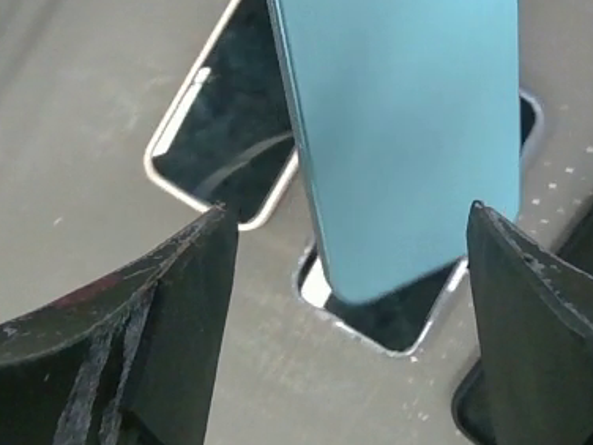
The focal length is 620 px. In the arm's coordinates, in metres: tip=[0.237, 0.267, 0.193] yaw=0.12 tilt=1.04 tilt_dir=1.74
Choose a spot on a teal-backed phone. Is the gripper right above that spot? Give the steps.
Teal-backed phone: at (391, 51)
Where the gripper would land: (359, 220)
Gap right in the picture ≈ 0.009 m
Gap up in the picture ≈ 0.043 m
Picture right, in the arm's axes = (cos(yaw), sin(yaw)) = (cos(0.12), sin(0.12)) = (0.993, 0.120)
Picture up, in the arm's axes = (-sin(yaw), cos(yaw)) = (-0.120, 0.993)
Move = gap right × picture right + gap up × picture up = 0.009 × (0.993, 0.120) + 0.043 × (-0.120, 0.993) = (0.004, 0.044) m
Target = tip + move = (0.237, 0.267) + (0.004, 0.044) = (0.241, 0.311) m
Distance to move = √(0.004² + 0.044²) = 0.044 m
Lined up (within 0.02 m)? 0.044 ≥ 0.02, so no
